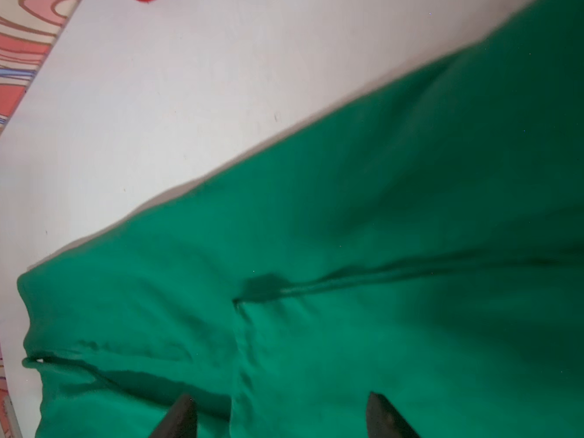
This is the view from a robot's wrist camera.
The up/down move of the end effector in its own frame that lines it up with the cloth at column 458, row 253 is 0.037 metres up.
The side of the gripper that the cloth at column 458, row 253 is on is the right.
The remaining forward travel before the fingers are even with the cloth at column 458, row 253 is 0.030 metres.
